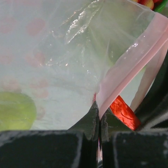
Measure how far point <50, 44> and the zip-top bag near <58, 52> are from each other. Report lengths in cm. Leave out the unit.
2.3
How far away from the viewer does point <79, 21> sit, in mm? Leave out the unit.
353
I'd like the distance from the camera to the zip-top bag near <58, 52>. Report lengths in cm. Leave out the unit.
34.8
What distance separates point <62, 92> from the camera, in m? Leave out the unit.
0.357
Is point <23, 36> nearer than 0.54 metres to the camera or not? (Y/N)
Y
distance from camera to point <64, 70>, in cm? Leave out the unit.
35.2
